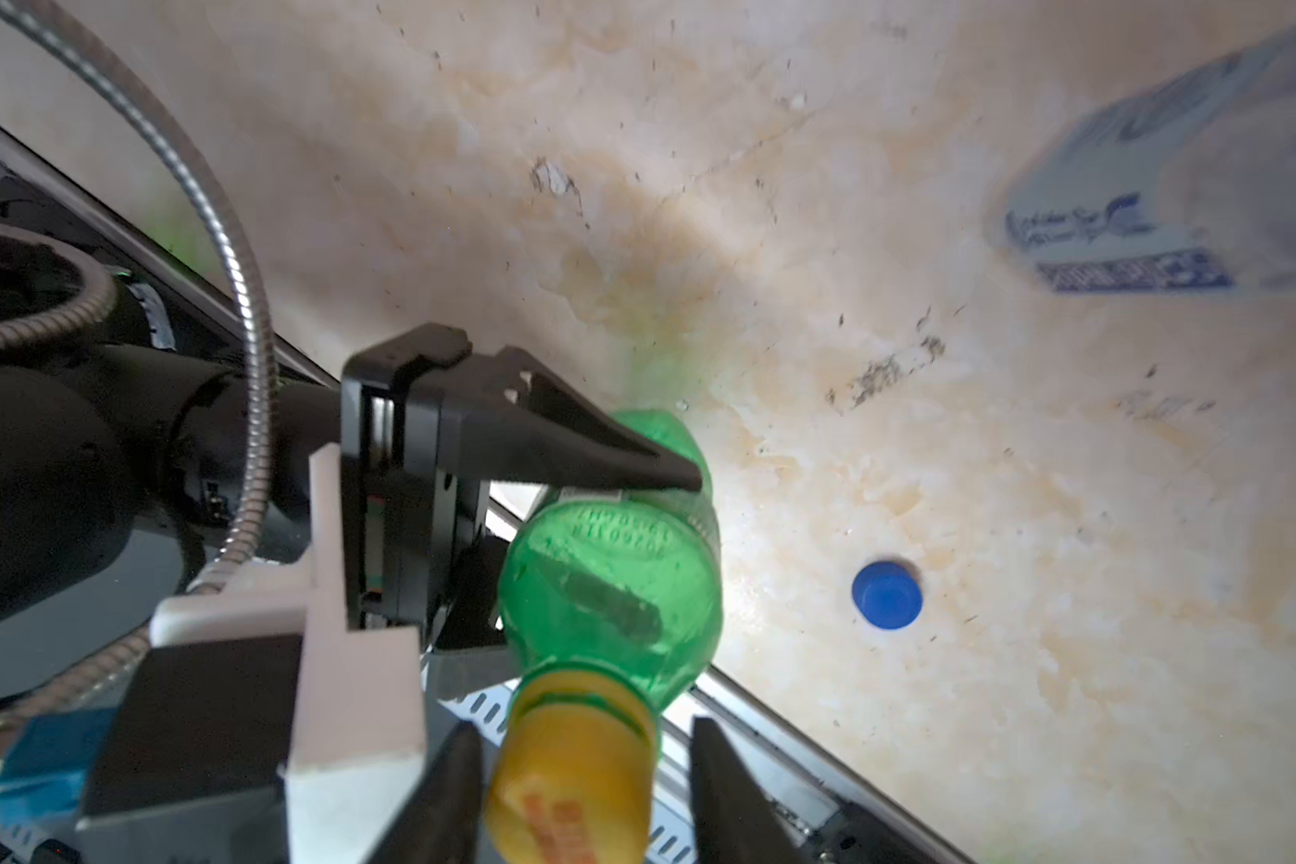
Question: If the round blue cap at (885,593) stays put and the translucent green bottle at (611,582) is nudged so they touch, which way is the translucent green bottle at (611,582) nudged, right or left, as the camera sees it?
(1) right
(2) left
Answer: (1)

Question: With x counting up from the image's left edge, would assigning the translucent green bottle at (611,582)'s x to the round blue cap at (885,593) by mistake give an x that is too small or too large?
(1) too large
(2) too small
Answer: (2)

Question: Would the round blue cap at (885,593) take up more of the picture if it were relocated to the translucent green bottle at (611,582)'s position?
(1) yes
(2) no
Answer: (1)

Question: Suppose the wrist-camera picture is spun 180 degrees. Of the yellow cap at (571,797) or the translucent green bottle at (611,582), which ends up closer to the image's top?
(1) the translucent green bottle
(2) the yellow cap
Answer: (2)

